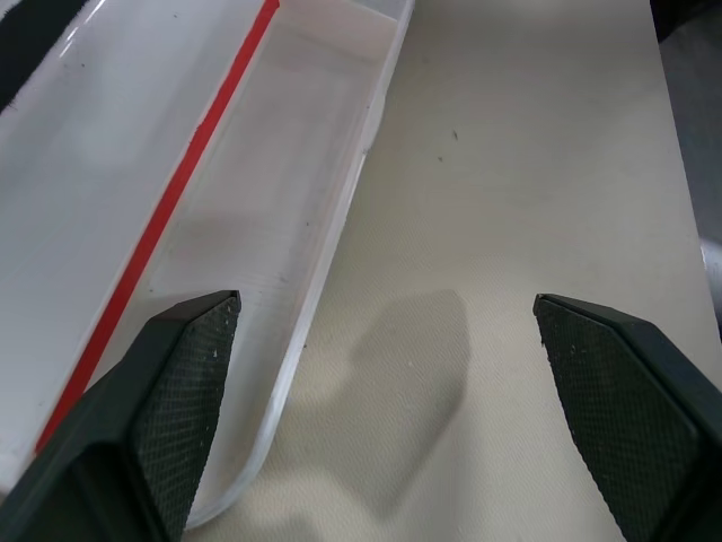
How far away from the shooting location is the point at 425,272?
0.411ft

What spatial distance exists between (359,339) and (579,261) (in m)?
0.077

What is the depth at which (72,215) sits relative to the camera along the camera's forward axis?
102 mm

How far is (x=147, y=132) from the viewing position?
11.6 cm

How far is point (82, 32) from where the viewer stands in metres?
0.118

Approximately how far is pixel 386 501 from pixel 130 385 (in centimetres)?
6.9

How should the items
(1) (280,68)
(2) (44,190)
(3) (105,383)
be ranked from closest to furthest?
(3) (105,383)
(2) (44,190)
(1) (280,68)

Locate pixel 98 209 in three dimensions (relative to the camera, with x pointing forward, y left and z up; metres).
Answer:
(0.105, 0.062, 0.015)

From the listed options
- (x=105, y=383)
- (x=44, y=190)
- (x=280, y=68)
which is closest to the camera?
(x=105, y=383)

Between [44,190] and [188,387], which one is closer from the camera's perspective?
[188,387]

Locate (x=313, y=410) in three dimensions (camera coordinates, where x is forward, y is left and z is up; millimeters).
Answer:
(106, 11, -33)

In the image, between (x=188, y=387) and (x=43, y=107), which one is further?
(x=43, y=107)

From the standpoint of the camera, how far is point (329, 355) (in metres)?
0.112

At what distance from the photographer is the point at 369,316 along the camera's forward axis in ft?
0.386

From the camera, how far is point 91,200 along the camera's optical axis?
0.105 meters

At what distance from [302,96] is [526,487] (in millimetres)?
125

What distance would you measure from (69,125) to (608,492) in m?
0.142

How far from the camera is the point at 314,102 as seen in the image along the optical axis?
13.5 centimetres

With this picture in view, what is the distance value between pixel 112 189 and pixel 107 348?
0.128ft

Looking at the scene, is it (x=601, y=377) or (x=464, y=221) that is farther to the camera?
(x=464, y=221)

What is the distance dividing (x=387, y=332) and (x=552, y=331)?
4.1cm

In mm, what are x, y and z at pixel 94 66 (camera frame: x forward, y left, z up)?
(117, 71, 55)

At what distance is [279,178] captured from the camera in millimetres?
123
